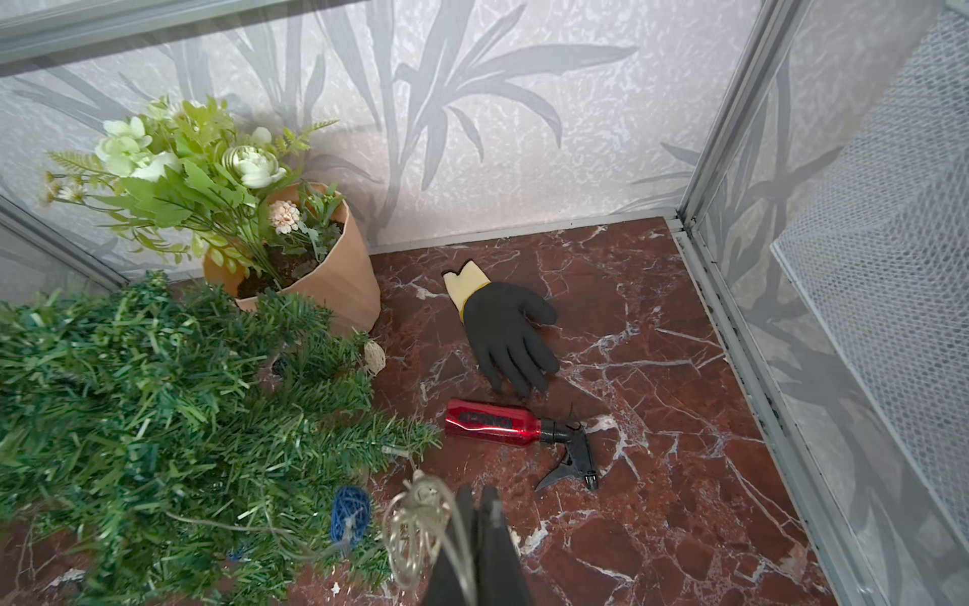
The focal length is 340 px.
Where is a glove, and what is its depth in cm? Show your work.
Location: (492, 304)
Edges: (469, 341), (551, 307)
Size in pixels = √((551 - 469)² + (341 - 307)²) = 89 px
True size ≈ 13.1 cm
Depth = focal length · true size / size in pixels = 340 · 13.1 / 89 = 50.0 cm
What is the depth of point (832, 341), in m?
0.261
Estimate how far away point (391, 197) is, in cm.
61.8
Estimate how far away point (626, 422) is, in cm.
44.0
